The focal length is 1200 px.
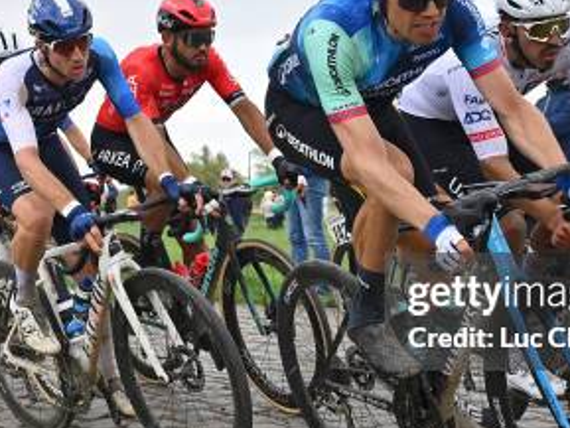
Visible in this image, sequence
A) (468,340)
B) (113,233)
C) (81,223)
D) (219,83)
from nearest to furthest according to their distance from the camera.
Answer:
(468,340) < (81,223) < (113,233) < (219,83)

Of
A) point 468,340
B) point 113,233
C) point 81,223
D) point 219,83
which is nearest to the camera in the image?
point 468,340

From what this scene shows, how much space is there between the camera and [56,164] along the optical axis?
285 inches

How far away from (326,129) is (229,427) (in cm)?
140

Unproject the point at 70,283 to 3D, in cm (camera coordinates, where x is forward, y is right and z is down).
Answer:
(670, -120, 38)

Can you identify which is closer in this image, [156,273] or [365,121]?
[365,121]

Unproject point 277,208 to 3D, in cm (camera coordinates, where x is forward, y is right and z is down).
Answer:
(1203, -8, -6)

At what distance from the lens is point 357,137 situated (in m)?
4.66

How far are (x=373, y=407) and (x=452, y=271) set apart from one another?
3.75 feet

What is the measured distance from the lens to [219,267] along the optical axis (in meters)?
6.95

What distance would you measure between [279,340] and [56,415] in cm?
152

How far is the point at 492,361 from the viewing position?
14.8ft

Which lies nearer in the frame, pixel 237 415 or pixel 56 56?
pixel 237 415

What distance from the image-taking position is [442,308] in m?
4.71

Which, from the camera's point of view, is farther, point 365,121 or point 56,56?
point 56,56

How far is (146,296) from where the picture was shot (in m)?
5.79

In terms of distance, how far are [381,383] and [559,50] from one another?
224cm

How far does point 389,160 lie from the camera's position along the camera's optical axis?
16.7 feet

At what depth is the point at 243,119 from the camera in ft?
25.9

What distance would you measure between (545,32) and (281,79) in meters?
1.31

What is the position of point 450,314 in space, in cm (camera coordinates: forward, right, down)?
(468, 64, 39)

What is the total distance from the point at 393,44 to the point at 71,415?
2.81m

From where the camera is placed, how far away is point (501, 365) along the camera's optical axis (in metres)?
4.47
